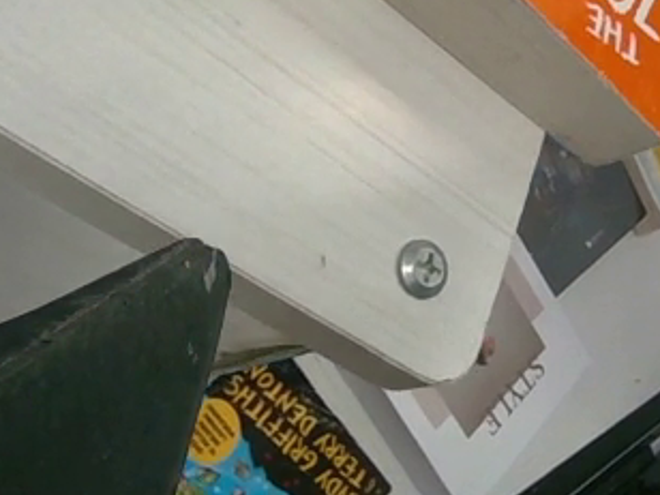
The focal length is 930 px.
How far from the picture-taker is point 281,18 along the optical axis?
180mm

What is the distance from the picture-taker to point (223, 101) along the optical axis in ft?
0.559

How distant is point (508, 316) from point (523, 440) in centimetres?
8.0

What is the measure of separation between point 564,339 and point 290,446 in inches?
8.39

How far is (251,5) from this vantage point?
0.177 m

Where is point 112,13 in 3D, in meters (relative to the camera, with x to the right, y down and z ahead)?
(-0.035, -0.039, 0.162)

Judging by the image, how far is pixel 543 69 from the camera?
194 millimetres

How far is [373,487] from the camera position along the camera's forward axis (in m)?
0.565

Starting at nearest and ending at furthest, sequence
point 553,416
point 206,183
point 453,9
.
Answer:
point 206,183 < point 453,9 < point 553,416

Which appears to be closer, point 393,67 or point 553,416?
point 393,67

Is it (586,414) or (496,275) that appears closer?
(496,275)

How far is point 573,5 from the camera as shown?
0.616 feet

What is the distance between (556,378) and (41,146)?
0.522m

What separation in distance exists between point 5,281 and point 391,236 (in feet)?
0.947

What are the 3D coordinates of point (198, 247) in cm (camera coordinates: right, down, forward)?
(-1.9, 0.0, 14.9)

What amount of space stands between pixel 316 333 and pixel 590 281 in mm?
577

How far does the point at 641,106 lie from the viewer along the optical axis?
196 mm

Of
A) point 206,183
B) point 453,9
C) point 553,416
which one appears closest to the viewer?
point 206,183

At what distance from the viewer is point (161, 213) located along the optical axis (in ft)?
0.531

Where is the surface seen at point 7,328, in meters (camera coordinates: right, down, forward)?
(-0.035, 0.009, 0.114)

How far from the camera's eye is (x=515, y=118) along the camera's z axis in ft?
0.684

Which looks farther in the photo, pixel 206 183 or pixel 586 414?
pixel 586 414

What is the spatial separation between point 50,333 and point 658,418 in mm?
702
